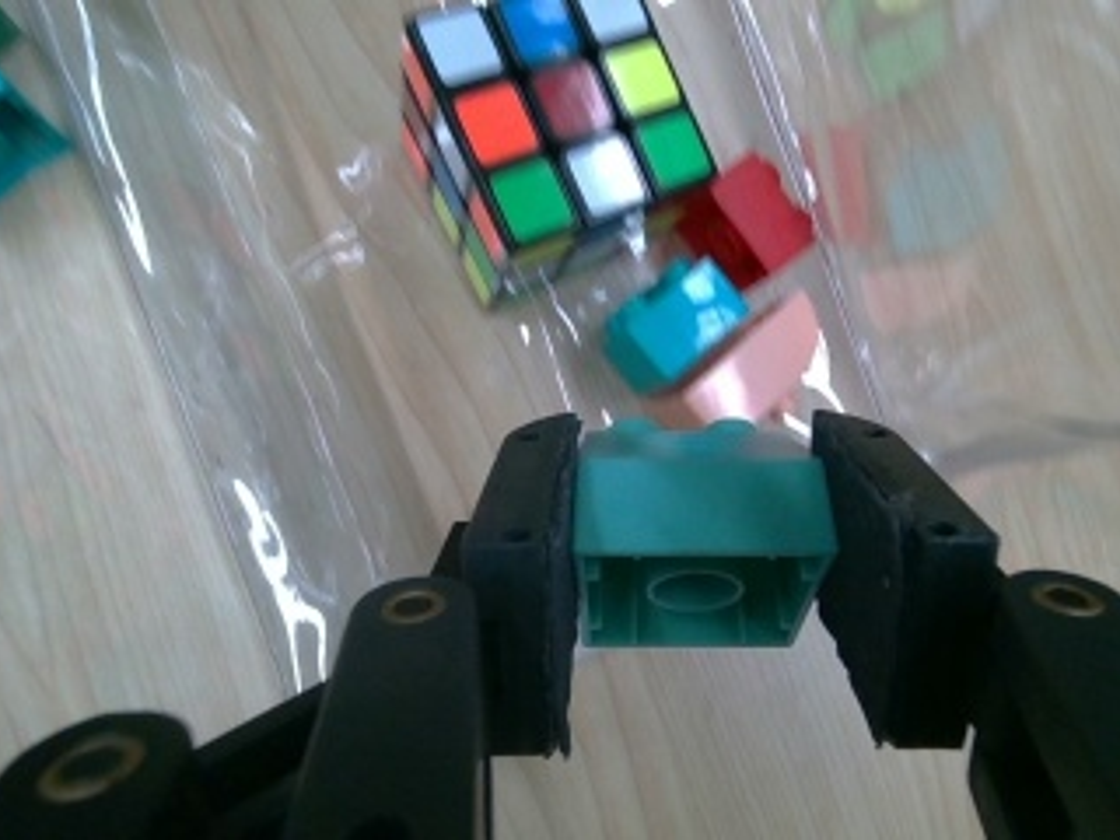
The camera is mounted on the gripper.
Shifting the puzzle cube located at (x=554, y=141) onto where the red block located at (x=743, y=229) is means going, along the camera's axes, 4.8 cm to the right, 0.9 cm down and 4.0 cm forward.
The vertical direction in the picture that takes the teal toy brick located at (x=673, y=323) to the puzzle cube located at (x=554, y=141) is up.
